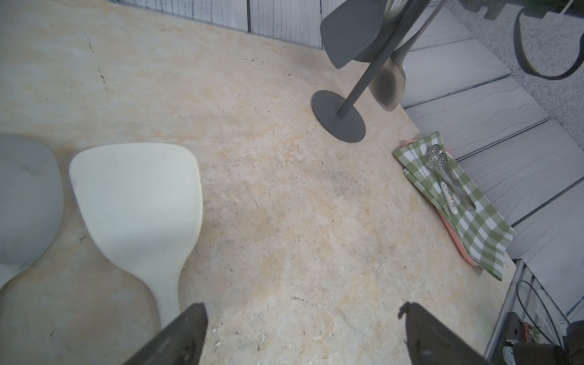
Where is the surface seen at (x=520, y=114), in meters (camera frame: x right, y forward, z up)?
(0.523, 0.482, 0.176)

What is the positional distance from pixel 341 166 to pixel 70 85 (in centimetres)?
36.2

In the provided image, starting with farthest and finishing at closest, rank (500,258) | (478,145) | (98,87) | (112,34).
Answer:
(478,145)
(500,258)
(112,34)
(98,87)

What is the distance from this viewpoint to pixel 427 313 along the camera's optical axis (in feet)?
0.273

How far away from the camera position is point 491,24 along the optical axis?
487mm

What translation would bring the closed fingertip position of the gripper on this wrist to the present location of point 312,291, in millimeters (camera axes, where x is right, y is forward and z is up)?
(16, 148, -58)

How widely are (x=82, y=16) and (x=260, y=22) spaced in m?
0.303

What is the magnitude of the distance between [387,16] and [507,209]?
557 mm

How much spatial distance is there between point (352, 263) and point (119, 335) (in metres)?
0.251

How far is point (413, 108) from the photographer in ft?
2.133

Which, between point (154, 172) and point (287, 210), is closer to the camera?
point (154, 172)

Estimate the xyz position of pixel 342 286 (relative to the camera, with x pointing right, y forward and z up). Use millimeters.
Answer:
(55, 265, -113)

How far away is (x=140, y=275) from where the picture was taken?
17.4 cm

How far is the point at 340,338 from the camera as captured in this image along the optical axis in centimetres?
23.4

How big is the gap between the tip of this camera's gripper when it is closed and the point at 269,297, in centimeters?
13.9

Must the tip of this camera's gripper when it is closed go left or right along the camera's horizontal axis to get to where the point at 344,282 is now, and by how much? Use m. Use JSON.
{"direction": "right", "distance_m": 0.060}

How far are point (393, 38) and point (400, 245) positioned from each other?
302 millimetres

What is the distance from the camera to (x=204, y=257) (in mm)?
209

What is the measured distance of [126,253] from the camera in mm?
177

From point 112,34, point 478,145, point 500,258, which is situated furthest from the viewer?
point 478,145

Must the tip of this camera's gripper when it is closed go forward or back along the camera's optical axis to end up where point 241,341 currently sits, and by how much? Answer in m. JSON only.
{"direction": "forward", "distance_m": 0.096}

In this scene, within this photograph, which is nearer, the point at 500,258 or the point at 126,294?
the point at 126,294

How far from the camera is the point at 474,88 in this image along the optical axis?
1.756 feet

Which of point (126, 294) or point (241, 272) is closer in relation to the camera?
point (126, 294)

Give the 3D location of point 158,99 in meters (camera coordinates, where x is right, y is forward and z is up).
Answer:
(-0.181, 0.262, 0.112)

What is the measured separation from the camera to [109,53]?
25.9 centimetres

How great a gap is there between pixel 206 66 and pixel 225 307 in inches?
12.99
